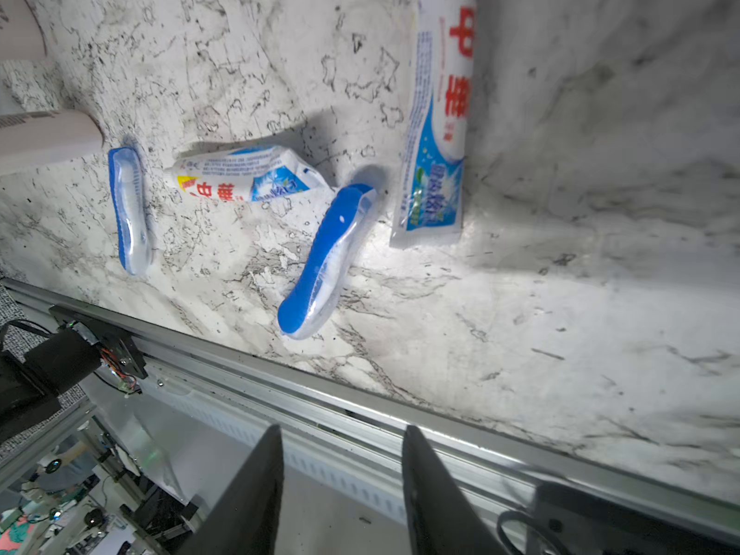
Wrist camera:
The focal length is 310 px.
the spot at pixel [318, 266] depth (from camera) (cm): 14.7
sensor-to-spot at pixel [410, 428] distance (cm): 9.4
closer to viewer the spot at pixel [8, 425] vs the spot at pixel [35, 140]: spot at pixel [35, 140]
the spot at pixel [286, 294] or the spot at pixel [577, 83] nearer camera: spot at pixel [577, 83]
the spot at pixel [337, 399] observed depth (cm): 22.2
